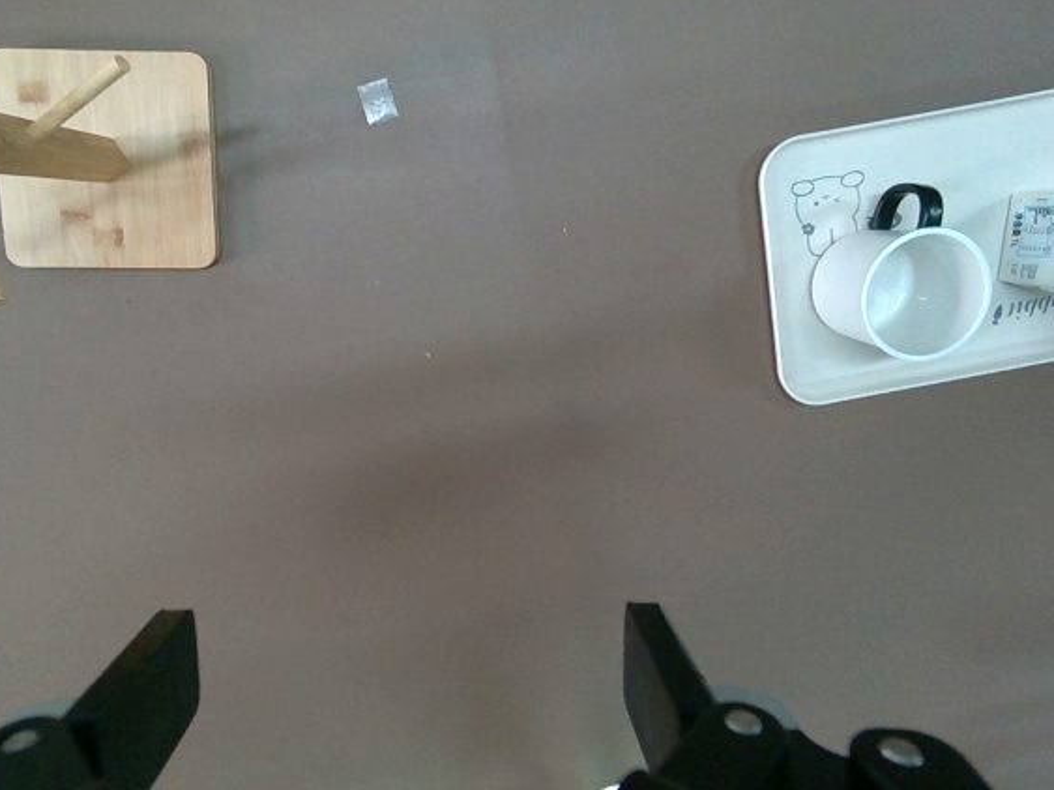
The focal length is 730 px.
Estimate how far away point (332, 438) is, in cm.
59.7
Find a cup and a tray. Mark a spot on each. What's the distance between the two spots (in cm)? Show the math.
Cup: at (901, 292), depth ≈ 59.4 cm
Tray: at (981, 152), depth ≈ 57.4 cm
Gap across the image ≈ 12.3 cm
Depth gap = 59.4 - 57.4 = 2.0 cm
Straight-line distance = sqrt(gap across the image^2 + depth gap^2) = sqrt(12.3^2 + 2.0^2) = 12.5 cm
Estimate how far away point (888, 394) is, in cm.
60.9
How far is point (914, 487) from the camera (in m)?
0.625
